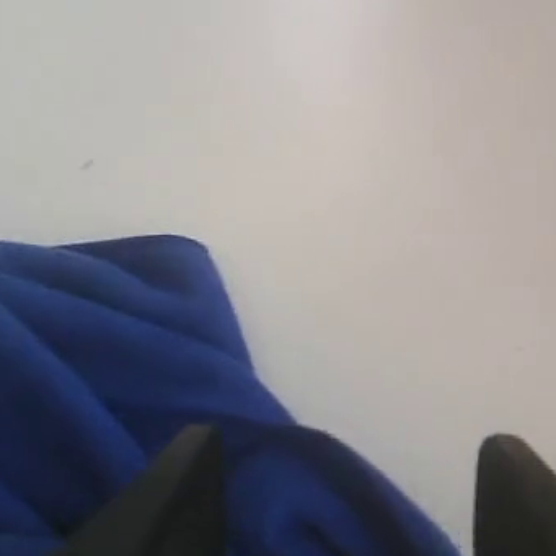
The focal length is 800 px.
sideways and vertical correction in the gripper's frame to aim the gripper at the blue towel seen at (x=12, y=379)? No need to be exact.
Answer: Go 10 cm left and 4 cm down.
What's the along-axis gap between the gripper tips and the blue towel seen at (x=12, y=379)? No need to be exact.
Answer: Looks like 11 cm.
